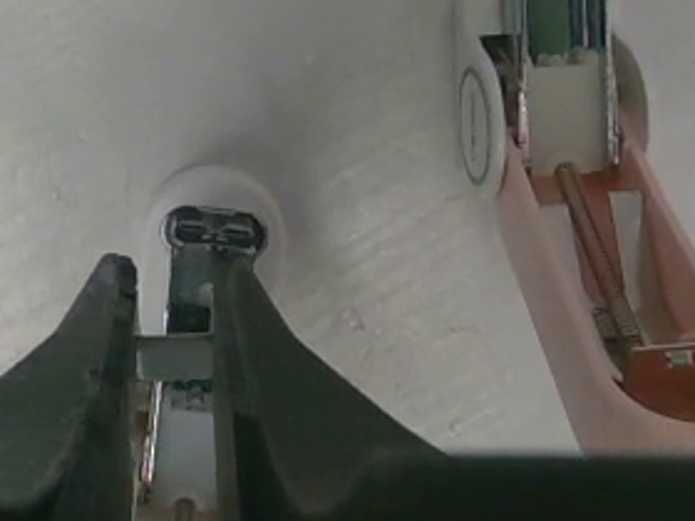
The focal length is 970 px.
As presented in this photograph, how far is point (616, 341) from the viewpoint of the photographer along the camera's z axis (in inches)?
5.61

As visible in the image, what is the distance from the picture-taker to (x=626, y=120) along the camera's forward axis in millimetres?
169

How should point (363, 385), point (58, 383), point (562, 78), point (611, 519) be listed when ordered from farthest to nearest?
point (363, 385) > point (562, 78) > point (58, 383) > point (611, 519)

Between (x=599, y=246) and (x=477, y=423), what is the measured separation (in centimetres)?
6.3

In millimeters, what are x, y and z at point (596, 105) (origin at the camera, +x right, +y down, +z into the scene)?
(41, -26, 168)

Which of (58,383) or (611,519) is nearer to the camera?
(611,519)

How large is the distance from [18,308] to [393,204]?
0.252ft

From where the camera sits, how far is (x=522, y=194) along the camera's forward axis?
160 millimetres

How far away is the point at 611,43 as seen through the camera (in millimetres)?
170

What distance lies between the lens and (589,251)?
0.515 ft

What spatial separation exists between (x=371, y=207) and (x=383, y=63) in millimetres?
28

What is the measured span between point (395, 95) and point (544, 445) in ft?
0.26

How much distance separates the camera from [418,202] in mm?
190

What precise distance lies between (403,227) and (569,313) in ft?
0.18

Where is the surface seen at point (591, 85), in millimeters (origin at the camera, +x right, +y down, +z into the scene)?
(40, -30, 168)

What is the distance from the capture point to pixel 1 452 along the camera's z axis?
0.07m

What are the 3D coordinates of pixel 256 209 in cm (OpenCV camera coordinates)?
(-1.7, -1.0, 18.5)

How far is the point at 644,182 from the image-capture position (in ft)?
0.53

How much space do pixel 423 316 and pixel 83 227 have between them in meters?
0.07

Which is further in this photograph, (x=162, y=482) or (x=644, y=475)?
(x=162, y=482)

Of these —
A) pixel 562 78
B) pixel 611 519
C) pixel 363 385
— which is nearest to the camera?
pixel 611 519

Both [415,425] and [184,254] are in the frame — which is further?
[415,425]

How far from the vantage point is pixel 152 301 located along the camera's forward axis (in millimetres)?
183
